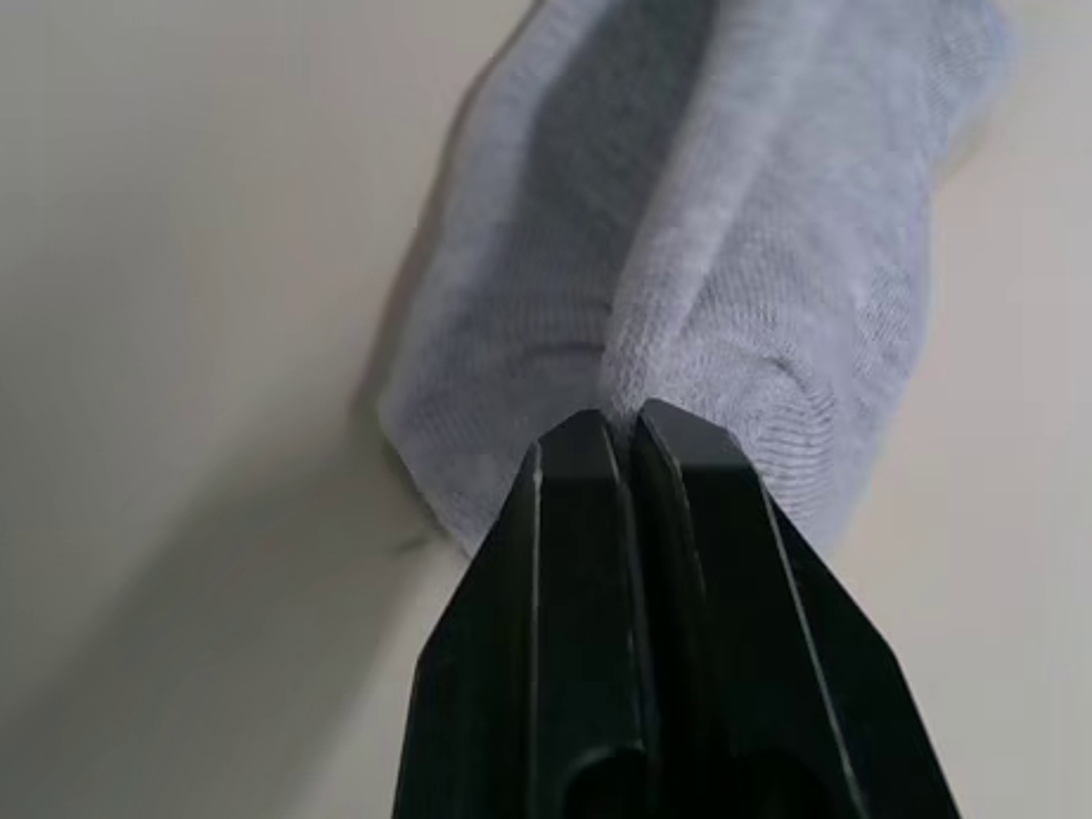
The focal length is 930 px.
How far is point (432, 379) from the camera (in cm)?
13.4
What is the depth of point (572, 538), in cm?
7.0
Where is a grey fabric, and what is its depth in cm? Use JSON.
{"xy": [744, 287], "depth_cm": 12.4}
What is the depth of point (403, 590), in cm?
12.3
